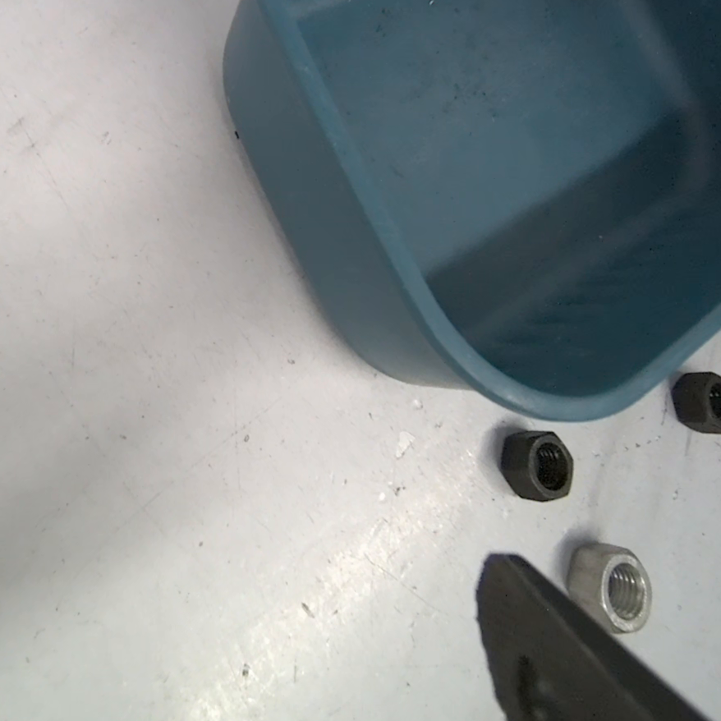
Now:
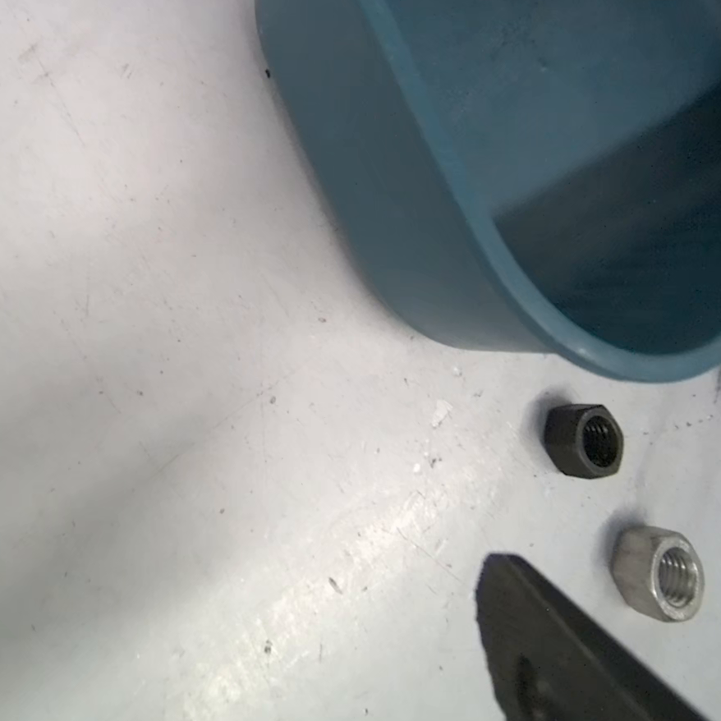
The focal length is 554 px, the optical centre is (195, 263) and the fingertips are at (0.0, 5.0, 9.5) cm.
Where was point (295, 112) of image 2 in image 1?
[261, 172]
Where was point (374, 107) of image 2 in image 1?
[322, 181]
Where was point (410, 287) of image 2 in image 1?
[366, 332]
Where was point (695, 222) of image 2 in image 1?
[636, 256]
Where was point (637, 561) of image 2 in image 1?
[588, 577]
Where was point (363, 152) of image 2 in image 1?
[317, 216]
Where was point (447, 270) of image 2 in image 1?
[393, 321]
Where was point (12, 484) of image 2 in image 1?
[6, 526]
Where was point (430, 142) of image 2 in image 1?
[367, 218]
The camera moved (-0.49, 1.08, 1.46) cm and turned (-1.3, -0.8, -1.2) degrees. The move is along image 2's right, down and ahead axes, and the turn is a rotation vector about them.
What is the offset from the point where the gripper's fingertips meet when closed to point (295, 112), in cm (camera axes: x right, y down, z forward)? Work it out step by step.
Match in image 1: (261, 172)
Lens distortion: small, but non-square pixels can throw off triangulation
Depth ≈ 16.2 cm
Right of the camera ≈ 2.9 cm
Down from the camera ≈ -4.1 cm
From the fingertips = (right, down, depth) − fingertips = (2.9, -4.1, 16.2) − (0.0, 5.0, 9.5) = (2.9, -9.1, 6.7) cm
Between the fingers? no
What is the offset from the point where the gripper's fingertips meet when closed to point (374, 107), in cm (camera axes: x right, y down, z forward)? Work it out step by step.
Match in image 1: (322, 181)
Lens distortion: small
Without the rotation = (322, 181) rotated by (1.3, 0.8, 1.2) degrees = (332, 171)
Shift in y = 171 − 107 = 64 px
Pixels from centre = 171 − 263 = -92 px
Depth = (focal length × move down − pixels from centre × move ahead) / shift = (554 × 1.08 − (-92) × 1.46) / 64 = (598.32 − (-134.32)) / 64 = 732.64 / 64 = 11.4 cm
Right of the camera ≈ 3.7 cm
Down from the camera ≈ -3.0 cm
From the fingertips = (right, down, depth) − fingertips = (3.7, -3.0, 11.4) − (0.0, 5.0, 9.5) = (3.7, -8.0, 1.9) cm
Between the fingers? no
